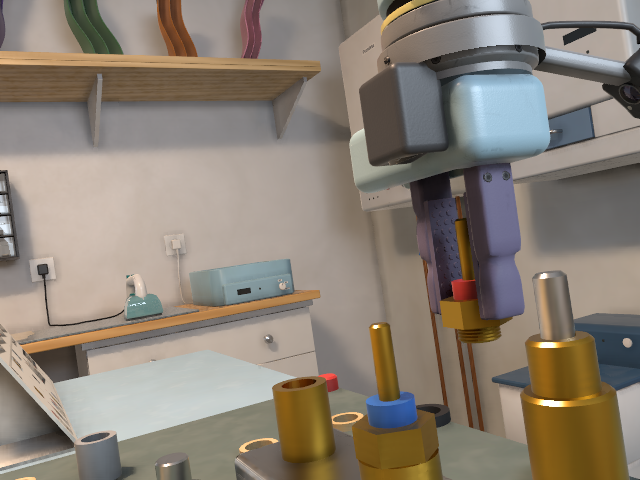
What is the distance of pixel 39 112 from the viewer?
7.077 feet

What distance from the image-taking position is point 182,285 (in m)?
2.357

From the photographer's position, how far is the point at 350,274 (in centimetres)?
273.5

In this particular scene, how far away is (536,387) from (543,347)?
1.1cm

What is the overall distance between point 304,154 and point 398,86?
2479mm

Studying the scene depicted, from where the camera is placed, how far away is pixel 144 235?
2.301 metres

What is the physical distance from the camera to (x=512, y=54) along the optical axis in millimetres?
219

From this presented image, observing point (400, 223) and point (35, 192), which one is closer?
point (35, 192)

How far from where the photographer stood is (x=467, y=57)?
0.216 m

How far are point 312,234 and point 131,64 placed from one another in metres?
1.102

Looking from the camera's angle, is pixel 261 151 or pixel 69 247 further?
pixel 261 151

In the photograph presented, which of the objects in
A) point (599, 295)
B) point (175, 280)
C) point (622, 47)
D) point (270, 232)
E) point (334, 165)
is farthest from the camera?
point (334, 165)

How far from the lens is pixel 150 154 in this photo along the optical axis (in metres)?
2.338

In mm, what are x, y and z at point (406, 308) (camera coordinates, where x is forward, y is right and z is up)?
(2651, 403, -319)

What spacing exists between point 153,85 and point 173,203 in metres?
0.482

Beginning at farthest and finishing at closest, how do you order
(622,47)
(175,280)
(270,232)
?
(270,232) > (175,280) > (622,47)

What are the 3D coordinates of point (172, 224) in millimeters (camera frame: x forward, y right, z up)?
(2357, -611, 64)

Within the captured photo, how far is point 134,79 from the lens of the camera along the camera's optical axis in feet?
6.761

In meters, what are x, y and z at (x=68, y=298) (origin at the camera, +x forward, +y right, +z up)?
(2.153, -0.951, -0.221)

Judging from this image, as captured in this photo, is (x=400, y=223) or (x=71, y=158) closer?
(x=71, y=158)

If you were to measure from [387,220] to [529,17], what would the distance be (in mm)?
2490

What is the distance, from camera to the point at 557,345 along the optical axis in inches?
5.26

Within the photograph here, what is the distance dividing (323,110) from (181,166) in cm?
75.8
